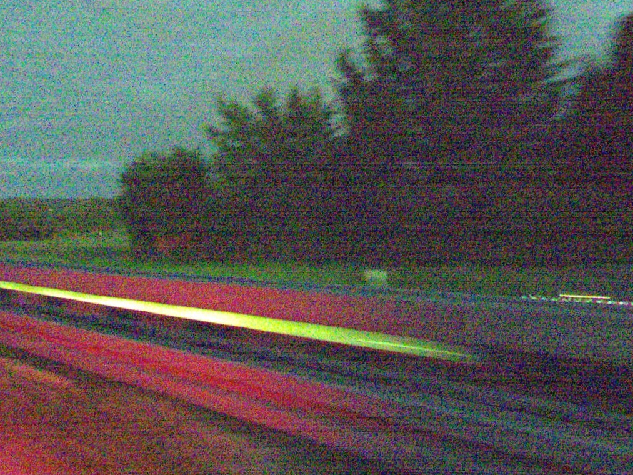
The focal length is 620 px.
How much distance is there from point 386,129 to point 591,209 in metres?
9.43

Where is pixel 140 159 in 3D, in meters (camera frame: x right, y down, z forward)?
(-11.12, -4.87, 40.34)

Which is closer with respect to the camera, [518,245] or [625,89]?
[625,89]

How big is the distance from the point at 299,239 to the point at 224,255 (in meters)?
6.14

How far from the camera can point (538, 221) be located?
21.6 metres

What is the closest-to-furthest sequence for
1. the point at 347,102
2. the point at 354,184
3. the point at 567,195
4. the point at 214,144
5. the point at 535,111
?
1. the point at 567,195
2. the point at 535,111
3. the point at 354,184
4. the point at 347,102
5. the point at 214,144

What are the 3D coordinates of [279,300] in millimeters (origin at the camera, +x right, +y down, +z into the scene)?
(-1113, 1841, 18773)

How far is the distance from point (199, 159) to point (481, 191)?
19492 mm

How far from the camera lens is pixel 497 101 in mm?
22071

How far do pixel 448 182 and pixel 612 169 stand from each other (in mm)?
6649

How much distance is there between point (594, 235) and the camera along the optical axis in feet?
65.3

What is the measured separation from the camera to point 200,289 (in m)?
21.6

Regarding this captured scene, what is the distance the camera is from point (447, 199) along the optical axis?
79.1ft

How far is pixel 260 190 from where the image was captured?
110 feet

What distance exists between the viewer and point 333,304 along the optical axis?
59.2ft

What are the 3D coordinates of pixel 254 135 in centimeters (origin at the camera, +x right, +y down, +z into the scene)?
(-337, -544, 3453)

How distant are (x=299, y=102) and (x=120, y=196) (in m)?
15.3

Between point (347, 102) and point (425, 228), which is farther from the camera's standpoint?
point (347, 102)

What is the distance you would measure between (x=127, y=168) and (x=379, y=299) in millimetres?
25066

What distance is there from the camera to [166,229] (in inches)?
1429

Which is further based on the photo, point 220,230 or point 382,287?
point 220,230

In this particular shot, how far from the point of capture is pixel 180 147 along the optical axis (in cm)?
3800

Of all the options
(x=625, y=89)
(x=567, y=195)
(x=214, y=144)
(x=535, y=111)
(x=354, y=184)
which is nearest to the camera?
(x=625, y=89)
